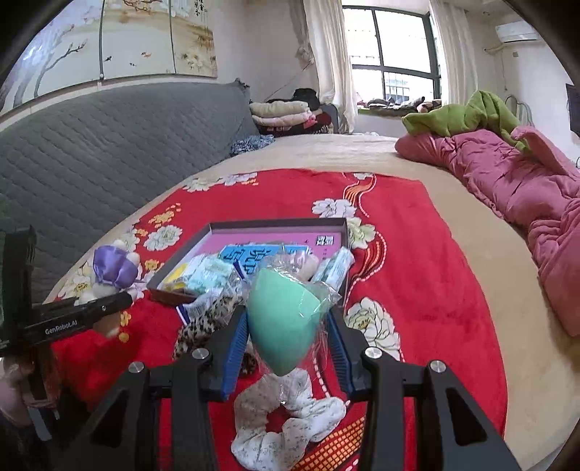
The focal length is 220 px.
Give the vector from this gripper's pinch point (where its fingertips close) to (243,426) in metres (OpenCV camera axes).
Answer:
(-0.040, 0.114, 0.020)

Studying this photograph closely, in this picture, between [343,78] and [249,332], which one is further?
[343,78]

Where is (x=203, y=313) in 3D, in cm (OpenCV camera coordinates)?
(-8.1, 5.8, 20.0)

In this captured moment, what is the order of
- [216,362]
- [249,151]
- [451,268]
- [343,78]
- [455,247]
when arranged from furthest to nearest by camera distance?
[343,78]
[249,151]
[455,247]
[451,268]
[216,362]

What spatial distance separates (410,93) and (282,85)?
2011mm

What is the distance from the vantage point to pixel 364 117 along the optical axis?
7.464 feet

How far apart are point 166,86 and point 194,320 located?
128.2cm

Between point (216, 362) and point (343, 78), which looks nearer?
point (216, 362)

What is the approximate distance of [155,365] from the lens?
0.730ft

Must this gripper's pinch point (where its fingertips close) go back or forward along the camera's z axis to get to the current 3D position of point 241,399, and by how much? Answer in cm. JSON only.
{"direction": "forward", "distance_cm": 3.4}

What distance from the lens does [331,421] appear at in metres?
0.144

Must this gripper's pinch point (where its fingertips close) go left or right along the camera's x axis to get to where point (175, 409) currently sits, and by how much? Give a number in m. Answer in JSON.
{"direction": "left", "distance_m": 0.035}

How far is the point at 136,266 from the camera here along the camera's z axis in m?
0.197

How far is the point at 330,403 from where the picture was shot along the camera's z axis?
161 mm

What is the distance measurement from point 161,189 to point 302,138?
3.649 ft

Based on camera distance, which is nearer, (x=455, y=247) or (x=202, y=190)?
(x=455, y=247)

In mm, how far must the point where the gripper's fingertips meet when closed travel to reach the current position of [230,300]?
95

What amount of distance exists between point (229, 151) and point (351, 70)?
189.2 cm

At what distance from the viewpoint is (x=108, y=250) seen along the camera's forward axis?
0.580 feet

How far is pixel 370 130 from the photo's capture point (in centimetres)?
232.8

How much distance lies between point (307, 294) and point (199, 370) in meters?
0.062

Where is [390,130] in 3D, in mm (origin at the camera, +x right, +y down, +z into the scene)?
(1278, -1542, 2255)

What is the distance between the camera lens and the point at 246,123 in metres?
1.544

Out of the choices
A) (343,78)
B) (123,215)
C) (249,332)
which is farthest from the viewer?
(343,78)

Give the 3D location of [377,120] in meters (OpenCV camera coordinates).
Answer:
(1.118, -1.660, 2.238)

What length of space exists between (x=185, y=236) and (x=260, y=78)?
2533 millimetres

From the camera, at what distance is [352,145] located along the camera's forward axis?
1182 millimetres
